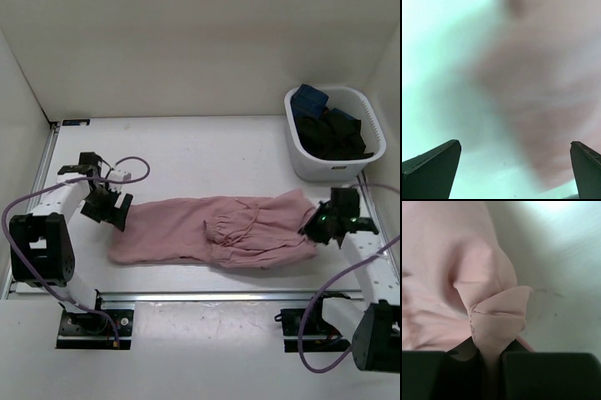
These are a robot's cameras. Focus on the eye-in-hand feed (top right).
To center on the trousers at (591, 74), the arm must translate right.
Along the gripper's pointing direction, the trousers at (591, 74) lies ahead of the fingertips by 6.3 cm.
